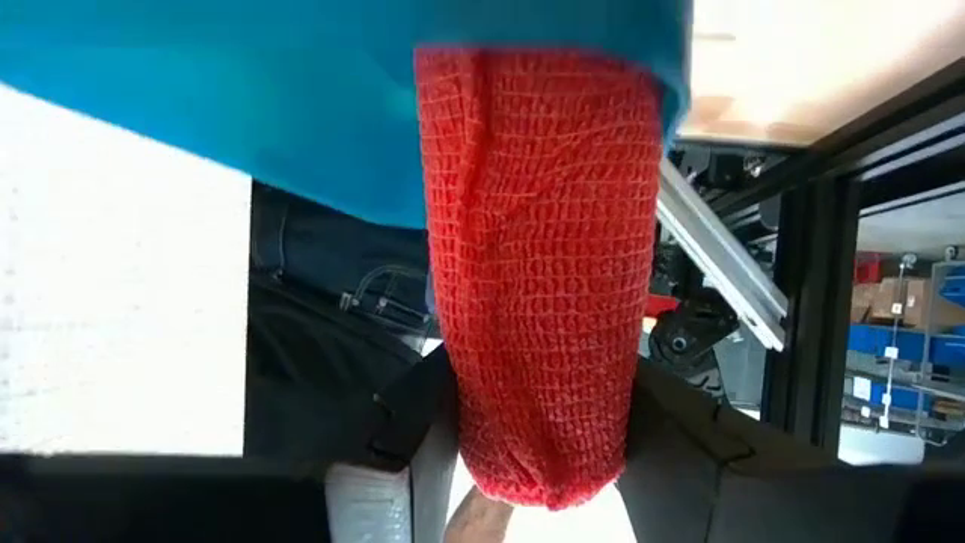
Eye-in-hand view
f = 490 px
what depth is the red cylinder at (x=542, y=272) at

It's roughly 8.0 cm from the lens.

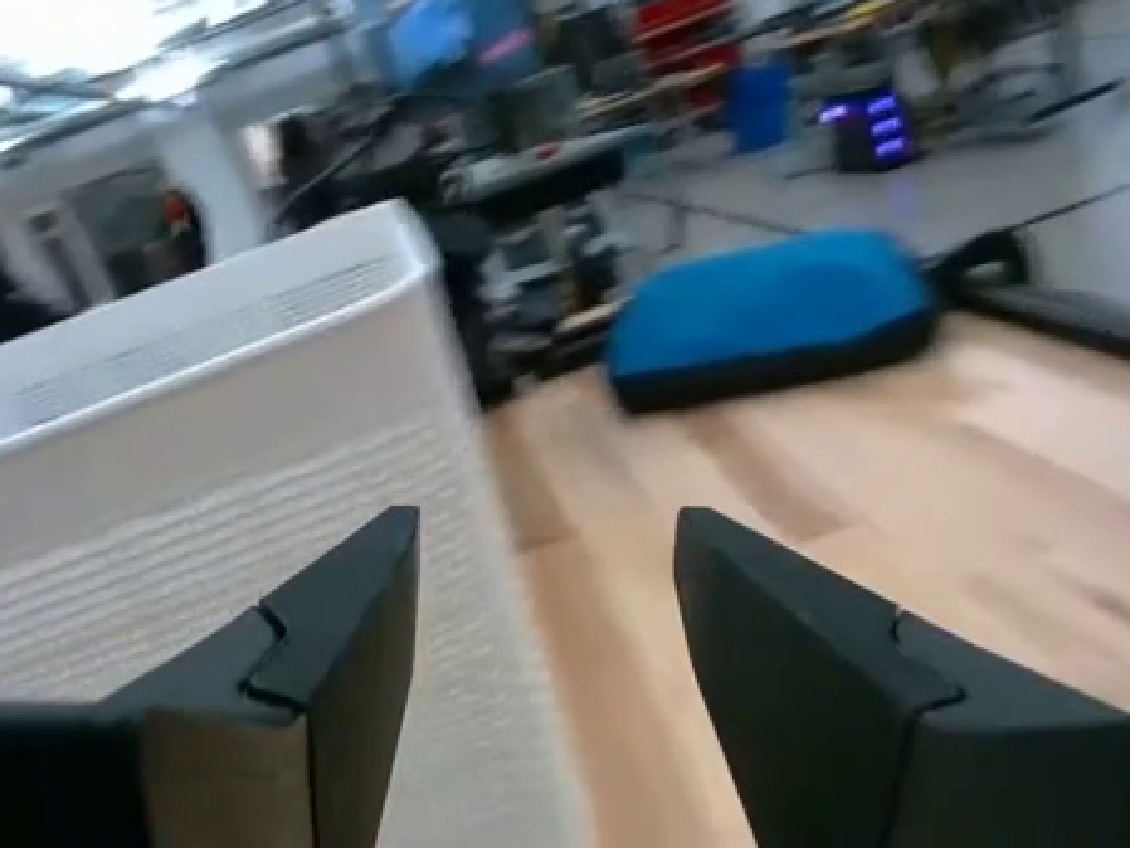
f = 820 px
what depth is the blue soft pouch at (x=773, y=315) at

It's roughly 60.3 cm from the lens.

